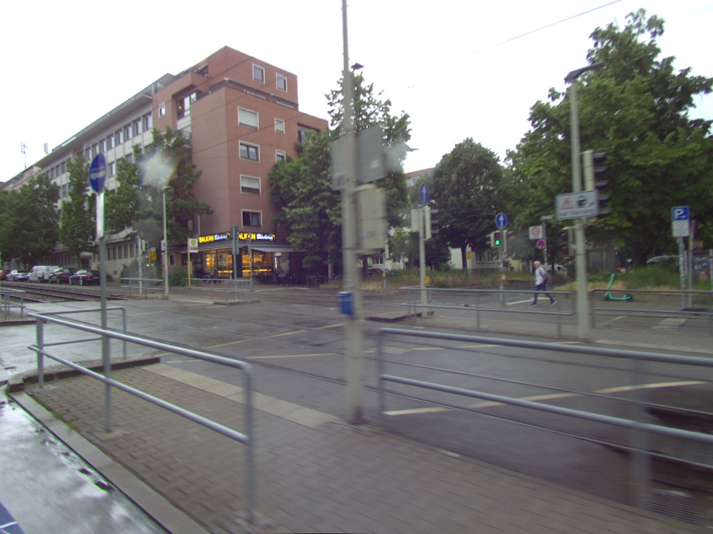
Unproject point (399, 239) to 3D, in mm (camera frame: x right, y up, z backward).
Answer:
(4581, 2905, -48830)

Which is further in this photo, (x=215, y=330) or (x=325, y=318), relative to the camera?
(x=325, y=318)

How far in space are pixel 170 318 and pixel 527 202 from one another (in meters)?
17.0

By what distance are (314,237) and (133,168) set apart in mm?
17602

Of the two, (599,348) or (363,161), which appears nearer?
(363,161)

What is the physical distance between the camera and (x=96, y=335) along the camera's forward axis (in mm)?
10209

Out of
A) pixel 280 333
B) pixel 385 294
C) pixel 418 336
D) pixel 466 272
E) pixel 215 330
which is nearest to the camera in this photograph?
pixel 418 336

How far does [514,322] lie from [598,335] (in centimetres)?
247

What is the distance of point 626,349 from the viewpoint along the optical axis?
309 inches

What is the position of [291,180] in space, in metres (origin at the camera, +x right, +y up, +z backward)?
(-5.21, 6.70, -35.17)

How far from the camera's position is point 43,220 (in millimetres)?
52331

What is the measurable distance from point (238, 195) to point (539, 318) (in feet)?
91.6

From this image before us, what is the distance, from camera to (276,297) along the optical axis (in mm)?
23087

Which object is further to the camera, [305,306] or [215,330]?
[305,306]

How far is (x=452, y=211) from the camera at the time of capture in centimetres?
3958

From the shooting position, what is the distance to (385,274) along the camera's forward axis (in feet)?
111

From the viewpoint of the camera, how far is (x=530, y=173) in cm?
2163

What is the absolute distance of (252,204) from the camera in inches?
1450

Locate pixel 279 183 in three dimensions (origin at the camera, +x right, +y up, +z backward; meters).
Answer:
(-6.51, 6.84, -36.94)

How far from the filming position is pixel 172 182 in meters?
34.9

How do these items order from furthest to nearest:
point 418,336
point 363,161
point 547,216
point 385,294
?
point 385,294
point 547,216
point 418,336
point 363,161

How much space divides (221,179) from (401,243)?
2088 cm

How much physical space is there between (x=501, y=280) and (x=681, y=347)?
10221 millimetres
